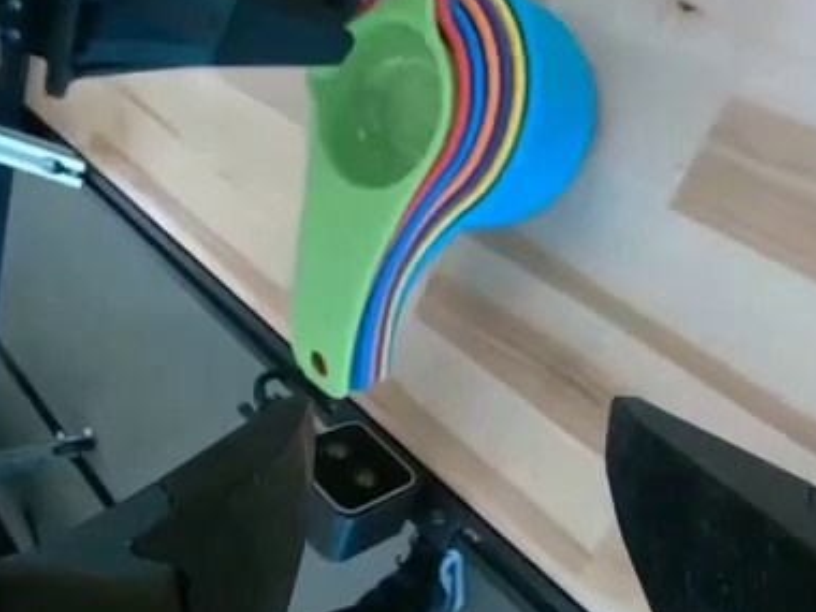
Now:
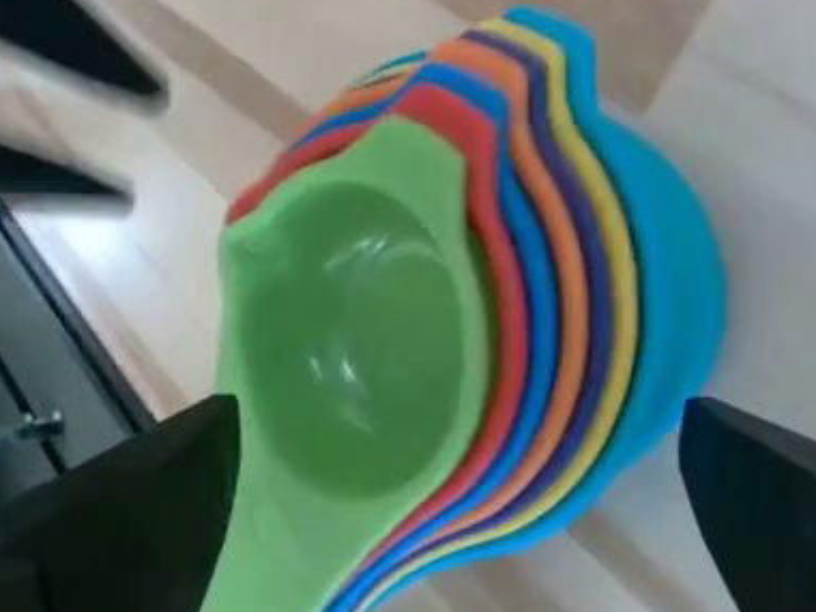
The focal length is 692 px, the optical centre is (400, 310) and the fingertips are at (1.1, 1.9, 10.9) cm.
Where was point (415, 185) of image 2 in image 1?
[411, 13]
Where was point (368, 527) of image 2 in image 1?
[397, 197]
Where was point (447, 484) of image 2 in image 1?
[436, 162]
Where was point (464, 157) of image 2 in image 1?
out of view
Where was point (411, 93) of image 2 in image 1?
out of view
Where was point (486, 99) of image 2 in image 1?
out of view
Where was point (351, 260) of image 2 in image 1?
[386, 73]
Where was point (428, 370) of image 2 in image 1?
[421, 121]
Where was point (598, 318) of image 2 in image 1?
[505, 71]
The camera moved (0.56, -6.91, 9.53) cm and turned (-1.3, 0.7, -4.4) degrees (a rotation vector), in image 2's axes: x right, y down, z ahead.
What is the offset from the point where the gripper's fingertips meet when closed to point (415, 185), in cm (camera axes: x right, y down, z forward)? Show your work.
In image 1: (411, 13)
Lens distortion: small
Without the rotation = (411, 13) rotated by (1.3, -0.7, 4.4) degrees = (426, -4)
Disparity in y = -4 − 185 = -189 px
Pixels from centre = -4 − 310 = -314 px
Depth = (focal length × move down − pixels from centre × move ahead) / disparity = (692 × (-6.91) − (-314) × 9.53) / (-189) = (-4781.72 − (-2992.42)) / (-189) = -1789.3 / (-189) = 9.5 cm
Right of the camera = (x − centre x) × depth / focal length = (415 − 400) × 9.5 / 692 = 0.2 cm
Down from the camera = (y − centre y) × depth / focal length = (185 − 310) × 9.5 / 692 = -1.7 cm
Offset = (right, down, depth) − fingertips = (0.2, -1.7, 9.5) − (1.1, 1.9, 10.9) = (-0.9, -3.6, -1.4) cm
Between the fingers? no
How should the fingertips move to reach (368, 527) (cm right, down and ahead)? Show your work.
In image 1: (397, 197)
Lens distortion: small
Without the rotation = (397, 197) rotated by (1.3, -0.7, 4.4) degrees = (398, 181)
Disparity in y = 181 − 527 = -346 px
Pixels from centre = 181 − 310 = -129 px
Depth = (focal length × move down − pixels from centre × move ahead) / disparity = (692 × (-6.91) − (-129) × 9.53) / (-346) = (-4781.72 − (-1229.37)) / (-346) = -3552.35 / (-346) = 10.3 cm
Right of the camera = (x − centre x) × depth / focal length = (368 − 400) × 10.3 / 692 = -0.5 cm
Down from the camera = (y − centre y) × depth / focal length = (527 − 310) × 10.3 / 692 = 3.2 cm
Offset = (right, down, depth) − fingertips = (-0.5, 3.2, 10.3) − (1.1, 1.9, 10.9) = (-1.6, 1.3, -0.6) cm
Between the fingers? maybe
